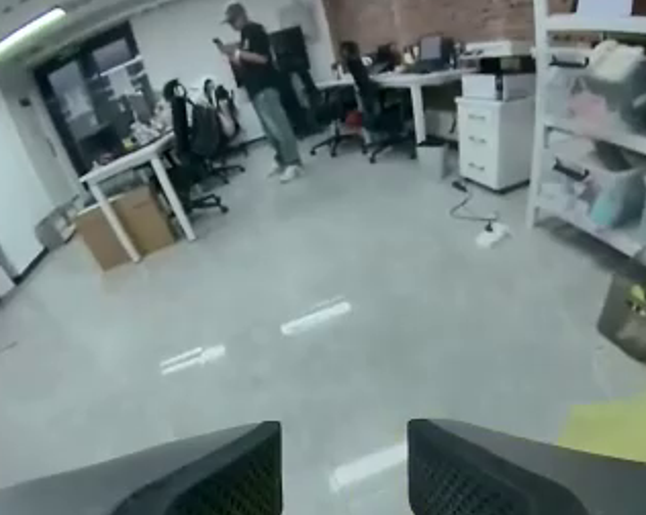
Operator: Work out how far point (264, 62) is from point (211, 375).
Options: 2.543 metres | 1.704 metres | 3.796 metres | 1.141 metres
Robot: 2.543 metres
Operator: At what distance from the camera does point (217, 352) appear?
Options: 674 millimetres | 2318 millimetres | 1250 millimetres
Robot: 1250 millimetres
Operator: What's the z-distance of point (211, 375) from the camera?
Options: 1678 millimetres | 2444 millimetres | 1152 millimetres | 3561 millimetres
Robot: 1152 millimetres
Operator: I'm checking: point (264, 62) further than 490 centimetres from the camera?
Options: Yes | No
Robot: No
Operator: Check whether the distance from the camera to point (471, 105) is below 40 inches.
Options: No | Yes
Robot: No
